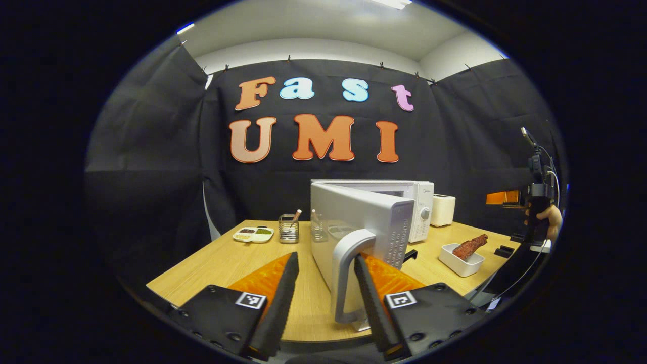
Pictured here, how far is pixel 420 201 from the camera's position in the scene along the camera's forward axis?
18.87 inches

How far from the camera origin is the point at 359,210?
0.152 m

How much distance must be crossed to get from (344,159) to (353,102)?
0.456 meters

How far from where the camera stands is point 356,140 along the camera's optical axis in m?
0.945

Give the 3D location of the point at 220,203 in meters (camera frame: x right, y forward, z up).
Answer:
(-0.672, 0.919, -0.141)

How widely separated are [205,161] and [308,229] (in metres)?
0.821

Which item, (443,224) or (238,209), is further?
(238,209)

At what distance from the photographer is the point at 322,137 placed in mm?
922

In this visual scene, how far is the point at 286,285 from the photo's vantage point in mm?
86

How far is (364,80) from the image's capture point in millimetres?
939

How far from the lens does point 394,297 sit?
0.198 ft

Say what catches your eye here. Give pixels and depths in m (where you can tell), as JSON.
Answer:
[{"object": "metal utensil holder", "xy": [288, 228], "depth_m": 0.606}, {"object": "divided condiment dish", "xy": [252, 234], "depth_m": 0.587}, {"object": "white microwave", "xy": [422, 210], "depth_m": 0.482}, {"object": "door handle", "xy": [343, 274], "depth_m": 0.119}, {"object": "clear glass", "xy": [318, 227]}]

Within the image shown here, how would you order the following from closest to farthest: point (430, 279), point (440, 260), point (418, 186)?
point (430, 279), point (440, 260), point (418, 186)

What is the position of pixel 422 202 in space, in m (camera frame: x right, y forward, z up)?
(0.350, 0.481, -0.069)

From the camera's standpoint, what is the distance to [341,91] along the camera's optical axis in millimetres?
927

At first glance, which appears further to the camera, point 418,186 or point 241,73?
point 241,73

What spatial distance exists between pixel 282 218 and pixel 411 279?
0.671 metres

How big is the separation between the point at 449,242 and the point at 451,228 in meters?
0.210
